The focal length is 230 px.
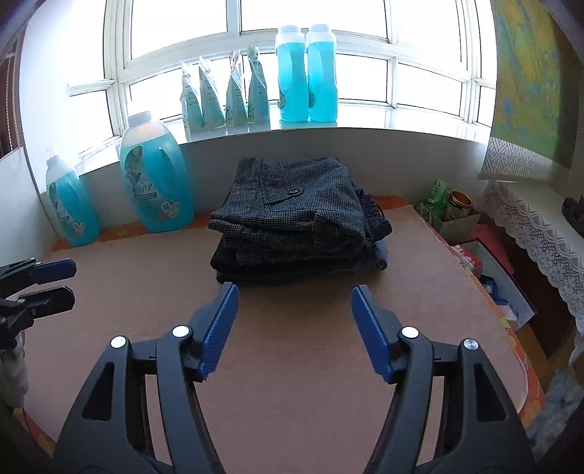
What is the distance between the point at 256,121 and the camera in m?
0.550

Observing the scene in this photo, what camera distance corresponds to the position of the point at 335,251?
27.7 cm

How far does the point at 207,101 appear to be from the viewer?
510 millimetres

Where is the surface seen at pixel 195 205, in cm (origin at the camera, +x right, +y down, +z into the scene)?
(-23.4, -6.2, 51.8)

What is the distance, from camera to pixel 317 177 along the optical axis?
1.192 ft

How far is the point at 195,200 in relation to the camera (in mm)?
512

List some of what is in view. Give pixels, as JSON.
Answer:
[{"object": "lace-covered shelf", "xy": [529, 219]}]

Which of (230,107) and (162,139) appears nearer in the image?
(162,139)

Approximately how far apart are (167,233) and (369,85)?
1276 mm

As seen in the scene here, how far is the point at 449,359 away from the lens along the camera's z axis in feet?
0.187

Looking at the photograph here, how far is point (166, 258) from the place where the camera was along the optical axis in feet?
1.290

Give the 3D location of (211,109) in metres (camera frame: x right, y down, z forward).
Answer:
(-0.216, -0.332, 0.526)

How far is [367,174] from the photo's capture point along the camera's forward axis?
535 mm

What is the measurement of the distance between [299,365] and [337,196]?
223 millimetres

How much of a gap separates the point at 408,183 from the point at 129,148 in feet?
2.265

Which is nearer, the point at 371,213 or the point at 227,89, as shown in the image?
the point at 371,213

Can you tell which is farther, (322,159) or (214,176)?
(214,176)

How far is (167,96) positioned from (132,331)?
4.062 ft
